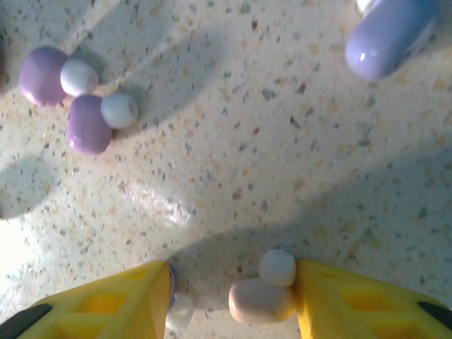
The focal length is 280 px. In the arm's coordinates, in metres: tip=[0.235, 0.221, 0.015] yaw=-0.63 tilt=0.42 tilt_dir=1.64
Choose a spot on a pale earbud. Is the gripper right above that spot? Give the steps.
Pale earbud: pixel (258, 302)
Where the gripper would land: (235, 266)
Error right in the image ≈ 0.009 m
Error up in the image ≈ -0.009 m
Image right, in the arm's axes = (cos(yaw), sin(yaw)) = (cos(-0.63), sin(-0.63)) = (0.808, -0.589)
Image up, in the arm's axes = (-sin(yaw), cos(yaw)) = (0.589, 0.808)
Move = error right · image right + error up · image up = 0.009 · (0.808, -0.589) + (-0.009) · (0.589, 0.808) = (0.002, -0.013) m
Target = tip + move = (0.235, 0.221) + (0.002, -0.013) = (0.237, 0.208) m
Distance to move = √(0.002² + (-0.013)²) = 0.013 m
Lined up (within 0.02 m)? 0.013 < 0.02, so yes
